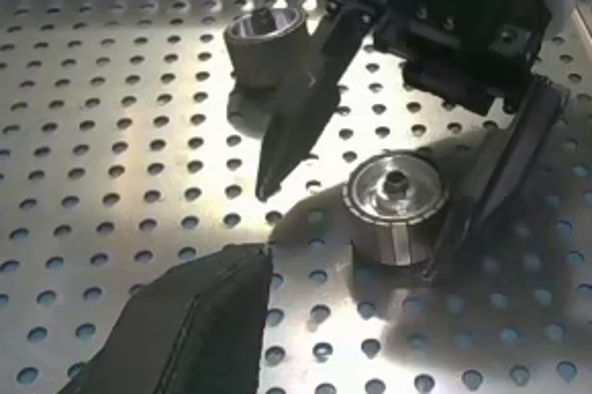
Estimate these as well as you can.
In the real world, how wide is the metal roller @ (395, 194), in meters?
To grasp the metal roller @ (395, 194), the gripper must open about 0.034 meters.
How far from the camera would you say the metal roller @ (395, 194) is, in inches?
From the viewpoint of this photo, the metal roller @ (395, 194) is 10.4 inches away.
